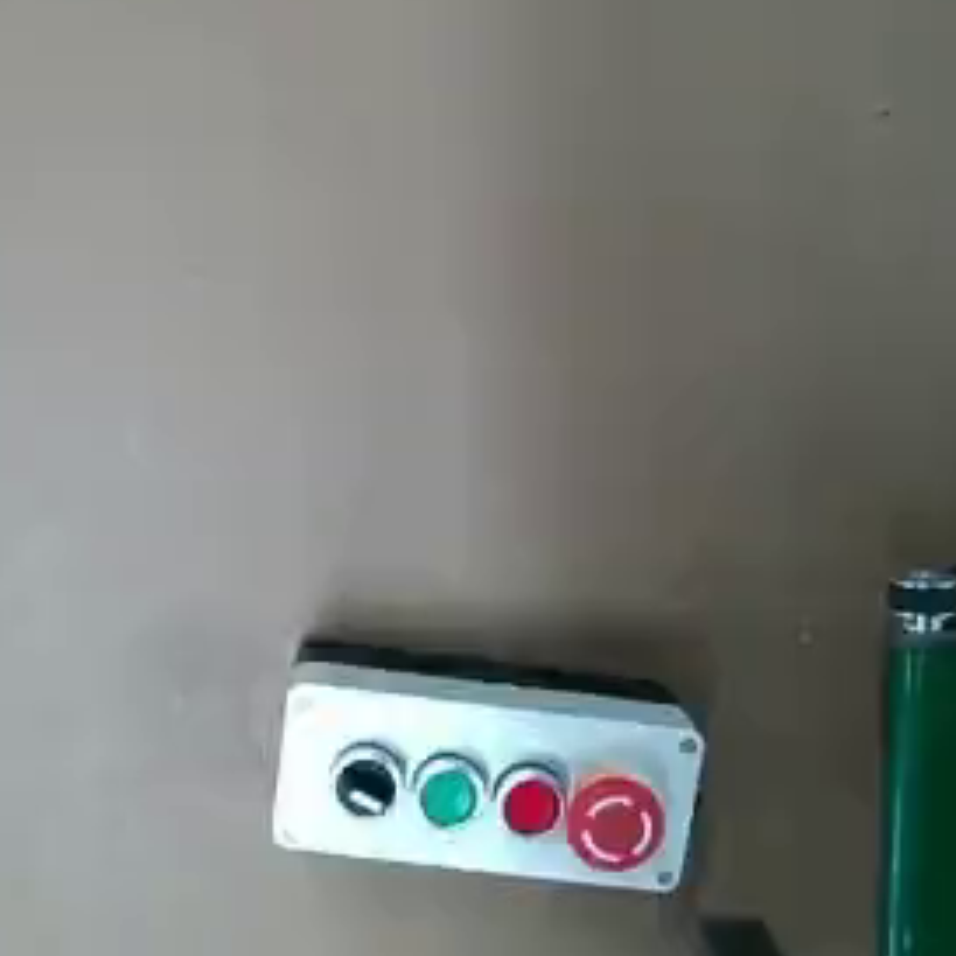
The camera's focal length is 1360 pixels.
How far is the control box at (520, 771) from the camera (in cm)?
55.1
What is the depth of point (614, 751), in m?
0.549
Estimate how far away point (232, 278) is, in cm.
58.2
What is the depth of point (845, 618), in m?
0.611
